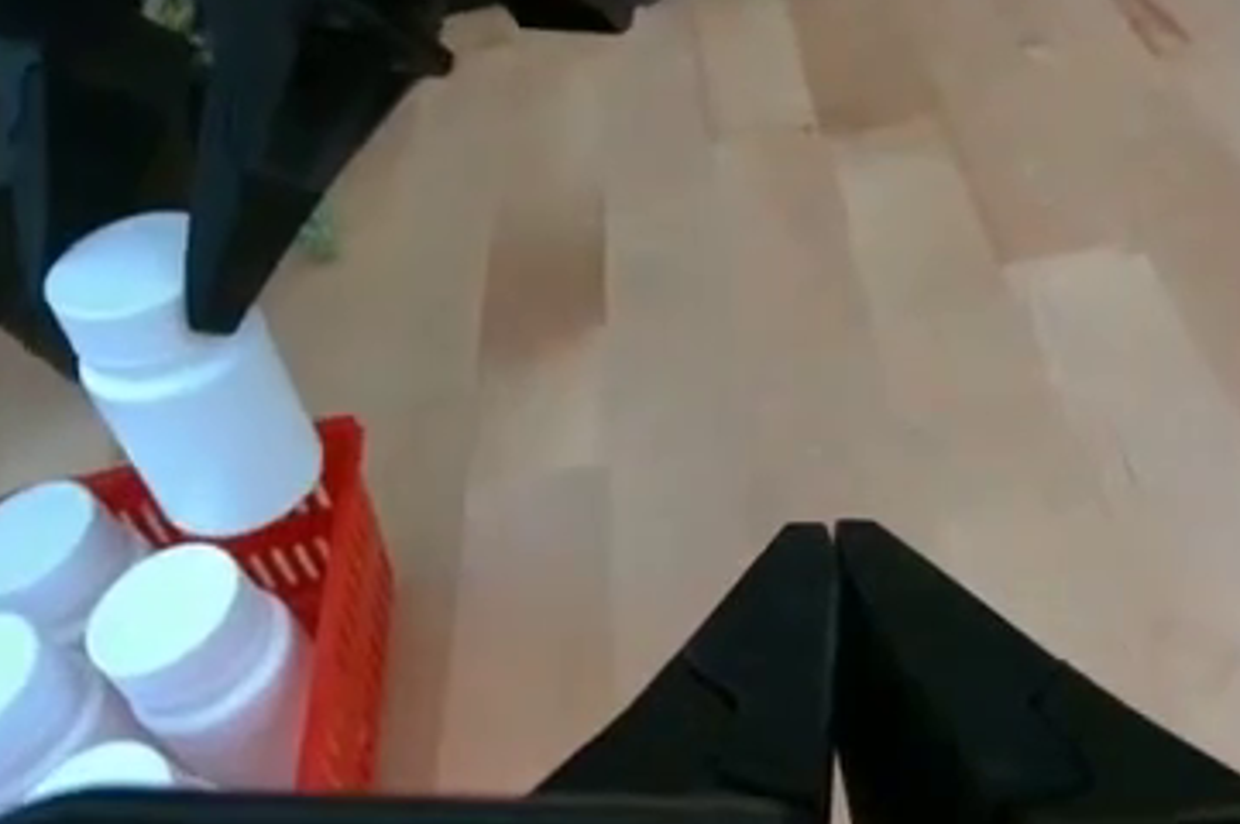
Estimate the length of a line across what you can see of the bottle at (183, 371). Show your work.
True size ≈ 7.3 cm
Opposite edges: (111, 227), (260, 525)
Size in pixels = √((260 − 111)² + (525 − 227)²) = 333 px
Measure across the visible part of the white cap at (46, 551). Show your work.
True size ≈ 3.3 cm
Opposite edges: (6, 610), (89, 492)
Size in pixels = √((89 − 6)² + (610 − 492)²) = 144 px
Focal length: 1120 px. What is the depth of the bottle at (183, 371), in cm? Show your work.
Depth = focal length × true size ÷ size in pixels = 1120 × 7.3 ÷ 333 = 24.6 cm
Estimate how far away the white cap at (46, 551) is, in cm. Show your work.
Depth = focal length × true size ÷ size in pixels = 1120 × 3.3 ÷ 144 = 25.7 cm
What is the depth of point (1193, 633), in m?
0.274
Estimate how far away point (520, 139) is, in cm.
50.8
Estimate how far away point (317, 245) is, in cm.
47.2
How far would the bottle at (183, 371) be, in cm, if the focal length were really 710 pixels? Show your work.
Depth = focal length × true size ÷ size in pixels = 710 × 7.3 ÷ 333 = 15.6 cm
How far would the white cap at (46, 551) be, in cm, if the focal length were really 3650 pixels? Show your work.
Depth = focal length × true size ÷ size in pixels = 3650 × 3.3 ÷ 144 = 83.6 cm
